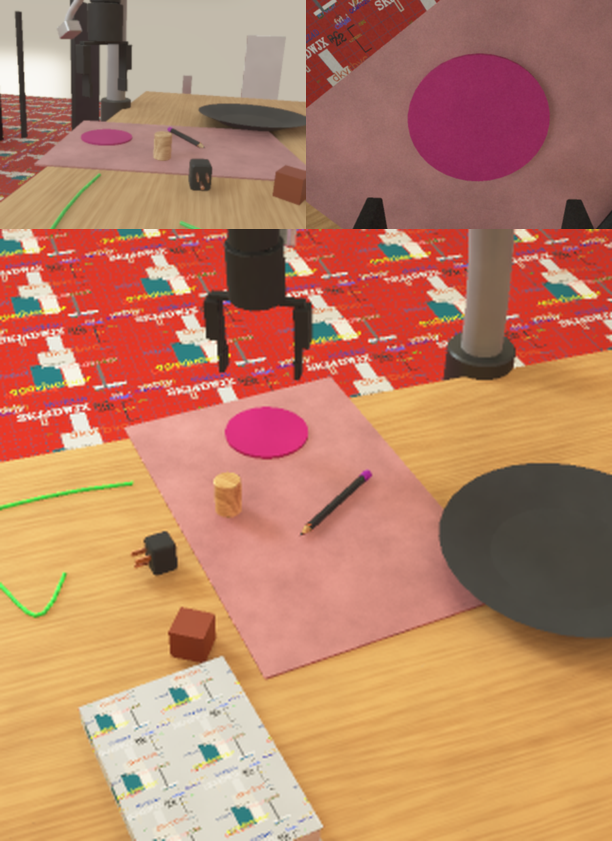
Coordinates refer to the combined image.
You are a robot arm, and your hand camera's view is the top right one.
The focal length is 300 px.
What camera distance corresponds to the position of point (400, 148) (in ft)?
0.740

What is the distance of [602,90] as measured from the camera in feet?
0.663

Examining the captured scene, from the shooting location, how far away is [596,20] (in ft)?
0.597

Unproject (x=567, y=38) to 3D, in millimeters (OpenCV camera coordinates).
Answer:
(69, -48, 187)

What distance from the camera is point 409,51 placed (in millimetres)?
194

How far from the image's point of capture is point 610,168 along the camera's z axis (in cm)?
23.0

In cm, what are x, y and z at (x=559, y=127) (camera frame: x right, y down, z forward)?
(7.4, 1.0, 21.5)

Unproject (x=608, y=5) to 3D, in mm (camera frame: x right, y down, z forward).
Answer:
(91, -66, 178)

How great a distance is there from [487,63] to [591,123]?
9.1 cm

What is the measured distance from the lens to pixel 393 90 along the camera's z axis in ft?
0.675

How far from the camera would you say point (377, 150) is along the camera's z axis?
0.227 m

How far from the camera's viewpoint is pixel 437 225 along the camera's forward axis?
0.850 feet

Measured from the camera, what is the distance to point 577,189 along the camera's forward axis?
0.787ft

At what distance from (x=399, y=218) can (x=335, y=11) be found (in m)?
0.879
